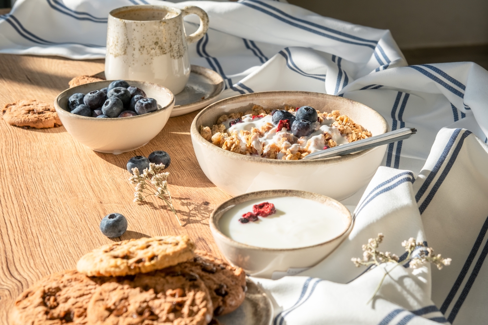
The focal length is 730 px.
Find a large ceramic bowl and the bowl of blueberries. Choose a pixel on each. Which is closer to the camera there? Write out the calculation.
Large ceramic bowl: pixel (288, 171), depth: about 54.5 cm
Bowl of blueberries: pixel (114, 114), depth: about 63.9 cm
Depths: 54.5 < 63.9
Closer: large ceramic bowl
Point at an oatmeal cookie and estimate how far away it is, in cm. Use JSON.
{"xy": [136, 256], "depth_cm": 45.7}
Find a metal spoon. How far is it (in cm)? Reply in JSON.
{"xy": [363, 144], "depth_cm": 55.6}
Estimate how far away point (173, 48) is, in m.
0.737
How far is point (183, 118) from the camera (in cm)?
74.7
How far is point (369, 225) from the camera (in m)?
0.504
